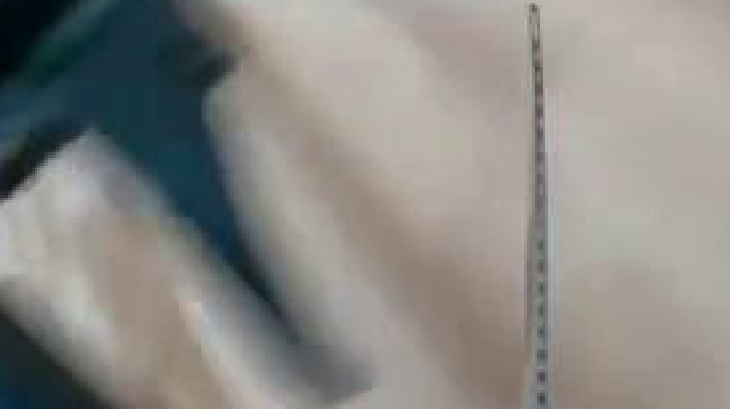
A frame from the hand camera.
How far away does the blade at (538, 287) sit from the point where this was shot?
25.9 centimetres.
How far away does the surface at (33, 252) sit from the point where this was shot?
42.8 centimetres.
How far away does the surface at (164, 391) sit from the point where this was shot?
33.3 centimetres.
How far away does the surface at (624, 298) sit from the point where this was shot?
24.8 centimetres.
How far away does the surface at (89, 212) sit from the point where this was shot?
42.0 centimetres.
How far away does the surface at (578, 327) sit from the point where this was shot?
25.1 centimetres.
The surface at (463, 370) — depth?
26.5 centimetres.
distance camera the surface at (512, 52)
32.4 centimetres.
